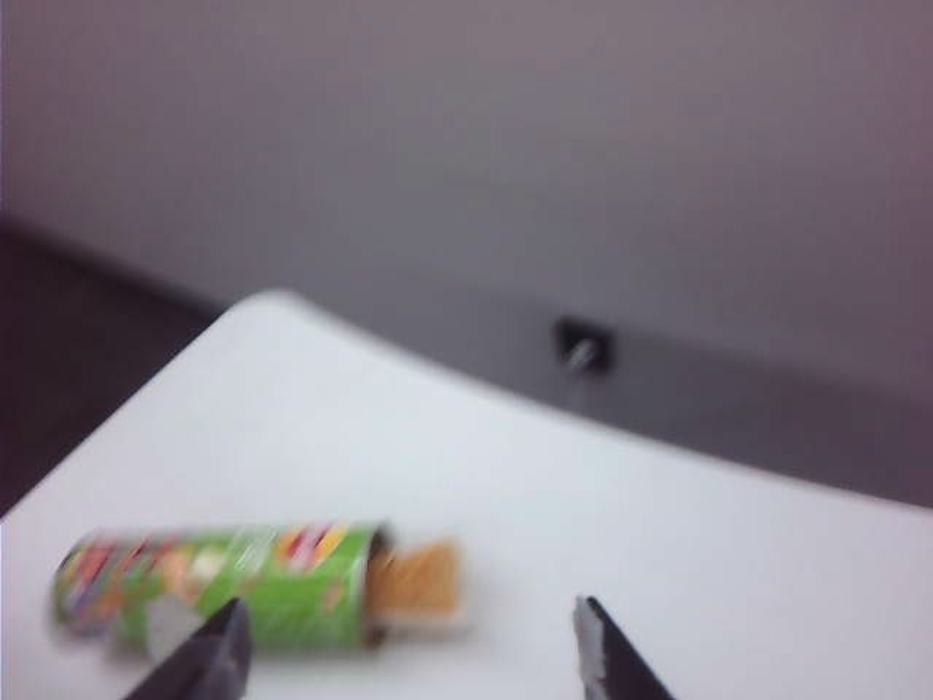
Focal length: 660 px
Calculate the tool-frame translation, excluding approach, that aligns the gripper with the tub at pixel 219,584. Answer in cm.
14.6 centimeters left and 24.4 centimeters down
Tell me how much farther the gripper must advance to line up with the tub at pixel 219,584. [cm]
~19.8 centimeters
